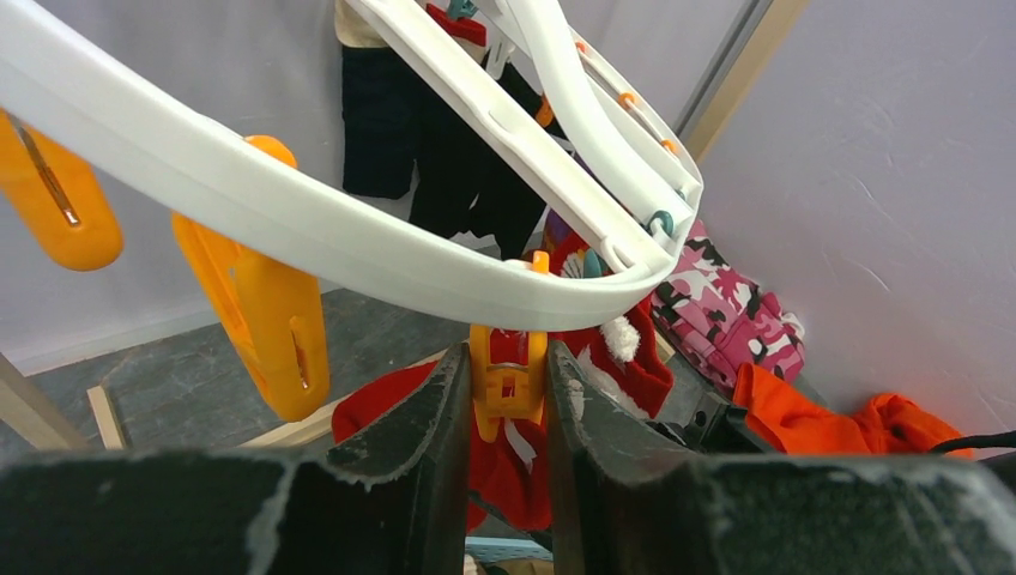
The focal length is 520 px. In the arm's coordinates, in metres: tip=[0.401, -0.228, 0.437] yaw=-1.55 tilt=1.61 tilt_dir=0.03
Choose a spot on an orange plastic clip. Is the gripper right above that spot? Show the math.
Orange plastic clip: pixel (499, 377)
Where the gripper would land: below the picture
Gap right in the picture ≈ -0.005 m
Gap up in the picture ≈ -0.015 m (measured in the arm's xy plane; from this camera angle, the point appears above the landing spot)
Picture right, in the arm's axes = (cos(yaw), sin(yaw)) = (cos(-1.55), sin(-1.55)) = (0.021, -1.000)
Picture up, in the arm's axes = (-sin(yaw), cos(yaw)) = (1.000, 0.021)
Move = gap right * picture right + gap up * picture up = -0.005 * (0.021, -1.000) + (-0.015) * (1.000, 0.021) = (-0.015, 0.005) m
New position = tip + move = (0.401, -0.228) + (-0.015, 0.005) = (0.386, -0.223) m
Length of the move = sqrt((-0.015)^2 + 0.005^2) = 0.016 m
Lined up (within 0.02 m)? 0.016 < 0.02, so yes
